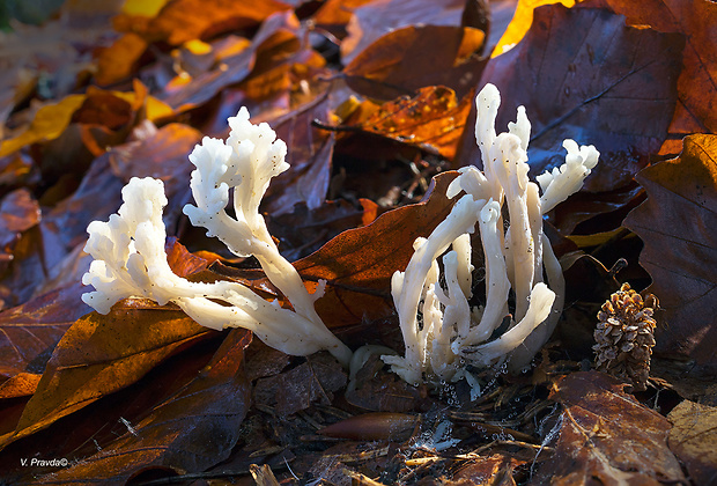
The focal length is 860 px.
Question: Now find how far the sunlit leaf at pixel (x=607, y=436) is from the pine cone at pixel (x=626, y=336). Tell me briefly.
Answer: Close to 2.2 cm.

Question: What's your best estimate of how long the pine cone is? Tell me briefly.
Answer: 2.1 cm, roughly.

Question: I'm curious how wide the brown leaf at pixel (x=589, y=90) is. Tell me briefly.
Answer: Somewhere near 4.7 cm.

